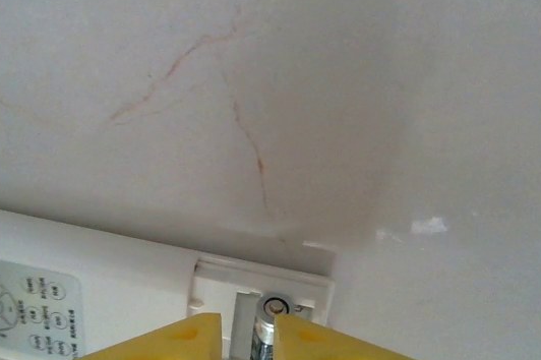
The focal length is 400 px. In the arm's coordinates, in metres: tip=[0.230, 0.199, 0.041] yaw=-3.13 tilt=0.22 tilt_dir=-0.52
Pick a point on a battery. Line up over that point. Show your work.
Battery: at (273, 304)
Where the gripper would land: (259, 296)
Offset right in the picture ≈ 0.004 m
Offset up in the picture ≈ -0.002 m
Picture right, in the arm's axes = (cos(yaw), sin(yaw)) = (cos(-3.13), sin(-3.13)) = (-1.000, -0.012)
Picture up, in the arm's axes = (-sin(yaw), cos(yaw)) = (0.012, -1.000)
Move = offset right · picture right + offset up · picture up = 0.004 · (-1.000, -0.012) + (-0.002) · (0.012, -1.000) = (-0.004, 0.002) m
Target = tip + move = (0.230, 0.199) + (-0.004, 0.002) = (0.226, 0.201) m
Distance to move = √((-0.004)² + 0.002²) = 0.004 m
Lined up before the move (within 0.02 m)? 0.004 < 0.02, so yes
